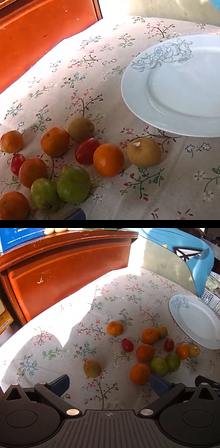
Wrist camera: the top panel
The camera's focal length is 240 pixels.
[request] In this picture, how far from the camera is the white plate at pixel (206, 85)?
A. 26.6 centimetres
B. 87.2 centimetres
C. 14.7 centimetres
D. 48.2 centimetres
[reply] A
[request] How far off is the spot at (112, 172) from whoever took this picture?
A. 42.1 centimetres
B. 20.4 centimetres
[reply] B
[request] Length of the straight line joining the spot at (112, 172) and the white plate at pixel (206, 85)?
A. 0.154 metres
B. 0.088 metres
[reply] A
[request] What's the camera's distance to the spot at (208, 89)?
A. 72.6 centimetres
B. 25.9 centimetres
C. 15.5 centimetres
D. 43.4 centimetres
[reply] B
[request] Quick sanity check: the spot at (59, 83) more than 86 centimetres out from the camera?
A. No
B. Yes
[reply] A
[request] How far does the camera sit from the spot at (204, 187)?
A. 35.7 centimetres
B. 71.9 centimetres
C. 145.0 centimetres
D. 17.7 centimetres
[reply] D
